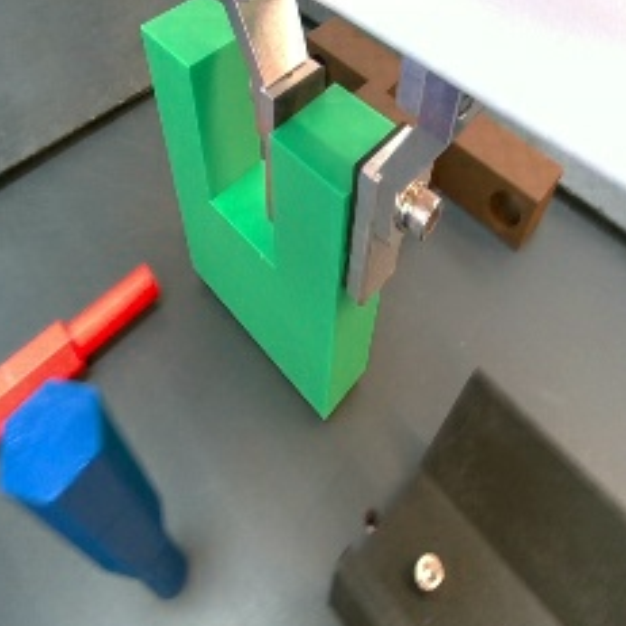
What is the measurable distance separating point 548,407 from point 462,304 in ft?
0.19

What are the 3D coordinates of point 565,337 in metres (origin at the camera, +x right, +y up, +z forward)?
(0.134, -0.010, 0.227)

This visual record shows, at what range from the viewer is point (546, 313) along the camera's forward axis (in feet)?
0.77

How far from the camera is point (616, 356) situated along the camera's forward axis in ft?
0.73

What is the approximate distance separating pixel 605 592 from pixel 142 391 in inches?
7.88

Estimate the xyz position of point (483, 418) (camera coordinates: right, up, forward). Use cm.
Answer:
(6.8, -3.2, 17.0)

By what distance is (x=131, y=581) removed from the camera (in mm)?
166

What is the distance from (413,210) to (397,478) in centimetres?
10.4

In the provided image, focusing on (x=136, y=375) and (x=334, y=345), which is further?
(x=136, y=375)

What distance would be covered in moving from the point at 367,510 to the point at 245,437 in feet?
0.20

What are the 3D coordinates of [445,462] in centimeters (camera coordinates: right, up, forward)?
(5.6, -4.7, 17.9)

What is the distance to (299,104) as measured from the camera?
142 mm

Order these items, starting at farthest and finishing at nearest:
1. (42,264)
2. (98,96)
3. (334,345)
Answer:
1. (98,96)
2. (42,264)
3. (334,345)

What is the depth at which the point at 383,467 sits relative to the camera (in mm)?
191

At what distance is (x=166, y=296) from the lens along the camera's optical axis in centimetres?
23.2

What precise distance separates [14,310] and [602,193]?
34.2 cm

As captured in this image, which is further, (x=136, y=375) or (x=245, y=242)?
(x=136, y=375)

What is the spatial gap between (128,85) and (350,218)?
0.25 m

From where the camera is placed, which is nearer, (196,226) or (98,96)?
(196,226)

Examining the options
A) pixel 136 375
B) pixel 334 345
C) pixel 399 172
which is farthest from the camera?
pixel 136 375

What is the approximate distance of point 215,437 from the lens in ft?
0.64

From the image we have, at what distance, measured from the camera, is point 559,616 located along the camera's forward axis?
0.519 feet

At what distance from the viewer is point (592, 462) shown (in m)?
0.20
